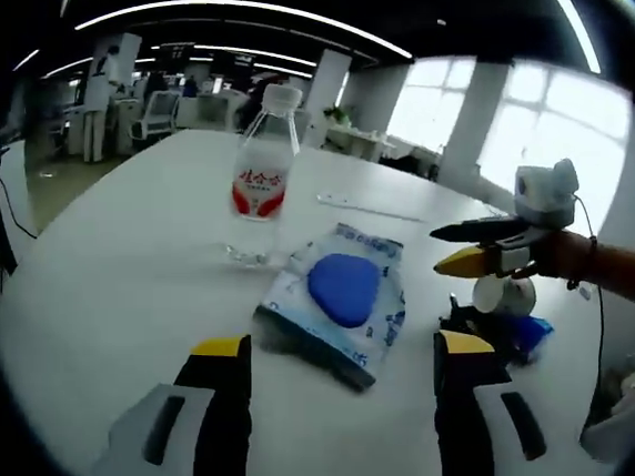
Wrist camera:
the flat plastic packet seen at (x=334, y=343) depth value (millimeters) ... 164
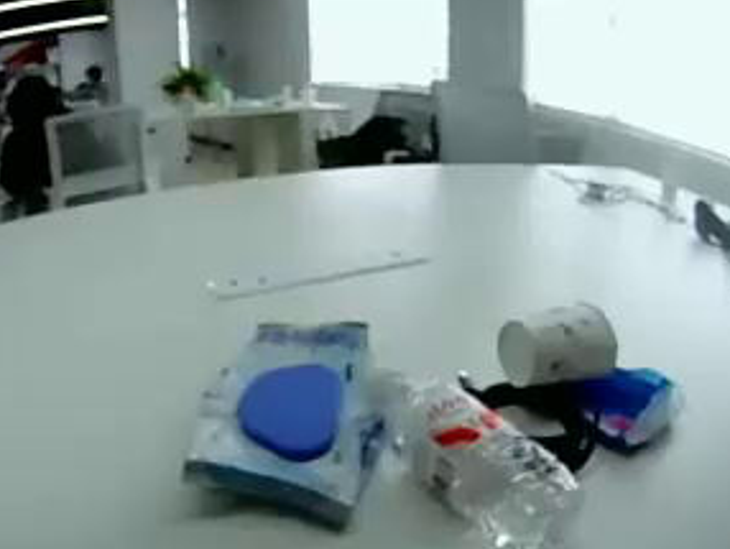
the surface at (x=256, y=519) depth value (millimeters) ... 291
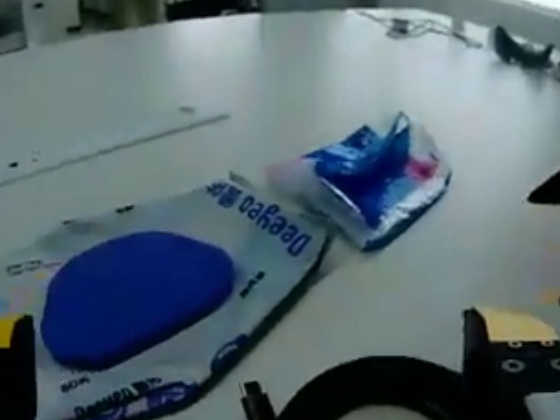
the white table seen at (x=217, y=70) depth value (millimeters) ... 548
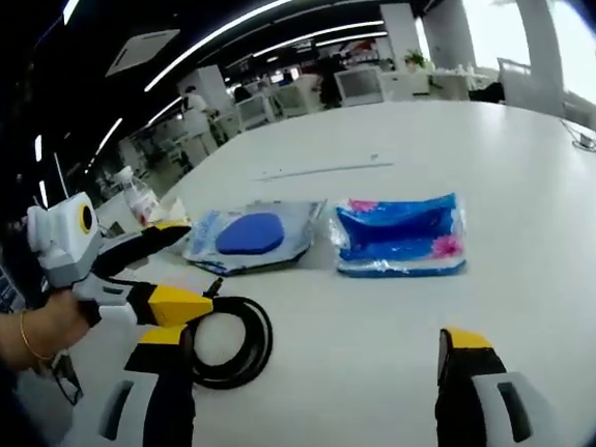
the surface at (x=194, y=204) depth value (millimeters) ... 499
